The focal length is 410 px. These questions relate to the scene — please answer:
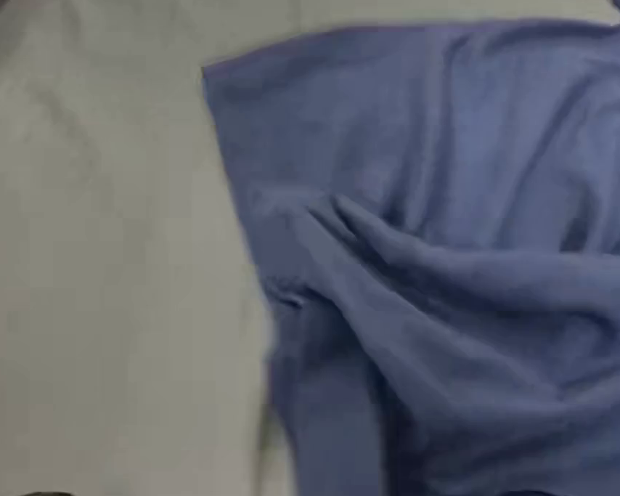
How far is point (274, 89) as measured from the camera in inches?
9.87

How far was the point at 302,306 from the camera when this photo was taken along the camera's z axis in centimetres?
17.1

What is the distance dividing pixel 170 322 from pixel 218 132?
11.8 cm

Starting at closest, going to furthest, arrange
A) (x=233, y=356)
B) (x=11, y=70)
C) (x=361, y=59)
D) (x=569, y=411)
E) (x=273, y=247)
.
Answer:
(x=569, y=411) → (x=233, y=356) → (x=273, y=247) → (x=361, y=59) → (x=11, y=70)

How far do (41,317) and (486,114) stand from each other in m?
0.272

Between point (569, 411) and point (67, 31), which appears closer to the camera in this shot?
point (569, 411)

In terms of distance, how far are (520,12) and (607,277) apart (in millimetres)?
260

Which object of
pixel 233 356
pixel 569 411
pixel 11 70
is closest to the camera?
pixel 569 411

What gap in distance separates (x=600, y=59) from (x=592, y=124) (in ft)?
0.317

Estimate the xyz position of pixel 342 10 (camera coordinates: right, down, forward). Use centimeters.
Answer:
(2.7, -19.1, 29.9)

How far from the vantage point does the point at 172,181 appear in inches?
8.68

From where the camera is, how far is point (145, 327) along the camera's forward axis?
17.7 cm

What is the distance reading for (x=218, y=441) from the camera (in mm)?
147

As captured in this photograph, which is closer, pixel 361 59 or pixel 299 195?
pixel 299 195

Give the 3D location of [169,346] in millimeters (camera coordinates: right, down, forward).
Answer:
(-62, 42, 171)

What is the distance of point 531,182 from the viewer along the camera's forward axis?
7.61 inches

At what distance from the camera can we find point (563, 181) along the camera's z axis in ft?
0.625

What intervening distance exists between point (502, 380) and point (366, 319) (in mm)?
58

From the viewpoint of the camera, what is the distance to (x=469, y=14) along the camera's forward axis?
0.287 m

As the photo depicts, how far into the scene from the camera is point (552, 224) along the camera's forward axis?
17.8cm

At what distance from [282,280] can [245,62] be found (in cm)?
17.6

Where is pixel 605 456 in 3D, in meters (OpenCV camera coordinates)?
(0.120, 0.076, 0.122)

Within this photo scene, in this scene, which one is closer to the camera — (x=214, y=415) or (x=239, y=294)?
(x=214, y=415)
